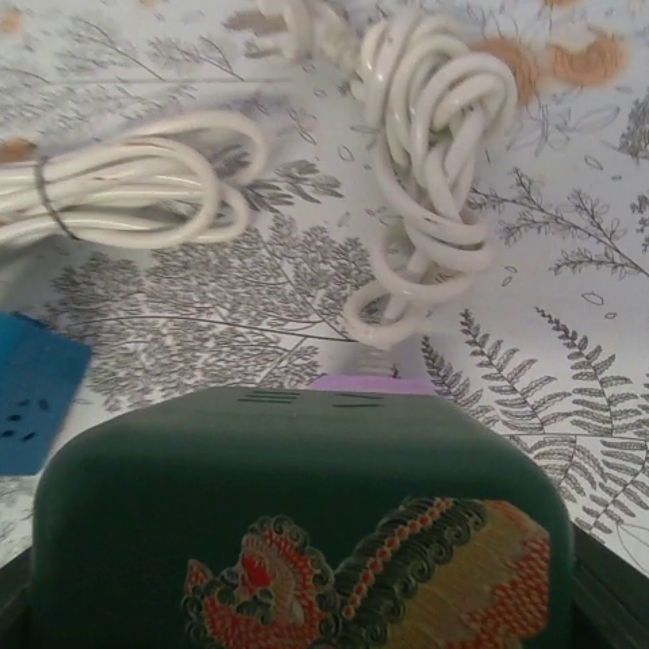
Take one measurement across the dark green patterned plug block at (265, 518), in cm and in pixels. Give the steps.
Real size ≈ 5.4 cm
Edges: (35, 518), (567, 518)
Apparent size = 567 - 35 = 532 px
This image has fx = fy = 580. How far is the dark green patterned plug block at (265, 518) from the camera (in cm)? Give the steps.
Depth = focal length · real size / apparent size = 580 · 5.4 / 532 = 5.9 cm
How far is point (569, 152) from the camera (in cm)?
24.6
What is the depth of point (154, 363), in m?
0.253
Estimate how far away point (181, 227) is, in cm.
24.2
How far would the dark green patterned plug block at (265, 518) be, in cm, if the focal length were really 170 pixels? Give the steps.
Depth = focal length · real size / apparent size = 170 · 5.4 / 532 = 1.7 cm
